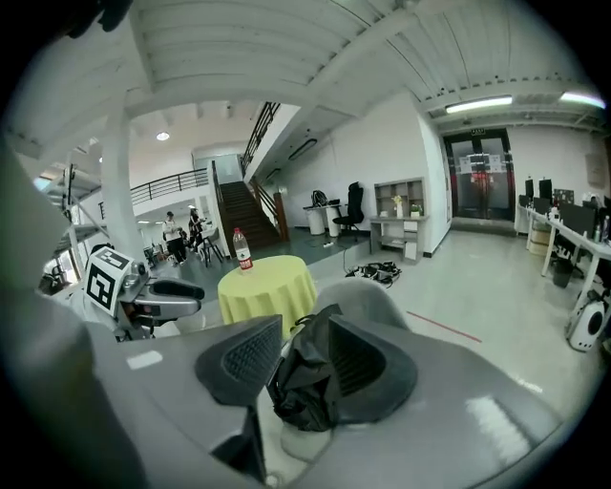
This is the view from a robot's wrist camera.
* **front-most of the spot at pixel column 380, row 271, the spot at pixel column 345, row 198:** spot at pixel column 380, row 271
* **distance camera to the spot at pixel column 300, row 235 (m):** 4.08
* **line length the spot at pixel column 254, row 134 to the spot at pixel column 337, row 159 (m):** 3.22
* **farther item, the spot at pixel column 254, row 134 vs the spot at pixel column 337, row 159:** spot at pixel column 254, row 134
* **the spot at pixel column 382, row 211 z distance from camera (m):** 2.31
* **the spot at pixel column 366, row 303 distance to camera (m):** 0.49
